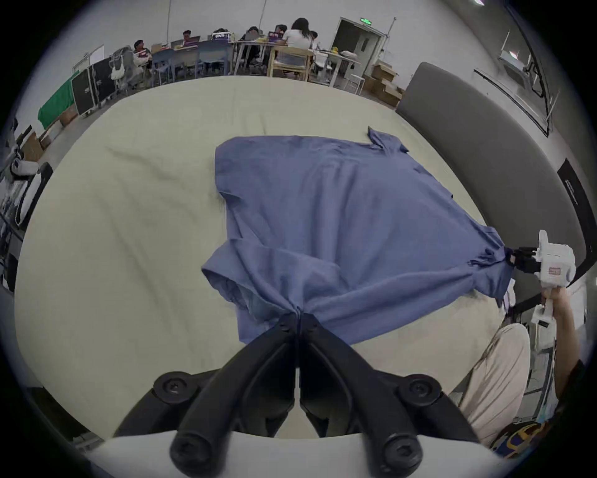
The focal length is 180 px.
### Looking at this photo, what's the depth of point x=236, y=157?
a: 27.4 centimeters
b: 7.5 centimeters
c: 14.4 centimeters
a

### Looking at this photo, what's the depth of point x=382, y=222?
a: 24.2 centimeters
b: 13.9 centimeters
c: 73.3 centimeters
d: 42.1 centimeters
a

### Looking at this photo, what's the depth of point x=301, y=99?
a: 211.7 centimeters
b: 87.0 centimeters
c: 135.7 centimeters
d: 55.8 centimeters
d

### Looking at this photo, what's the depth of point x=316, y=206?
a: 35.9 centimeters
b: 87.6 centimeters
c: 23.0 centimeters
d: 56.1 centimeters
c

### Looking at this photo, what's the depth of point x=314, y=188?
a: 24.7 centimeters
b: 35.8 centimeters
a

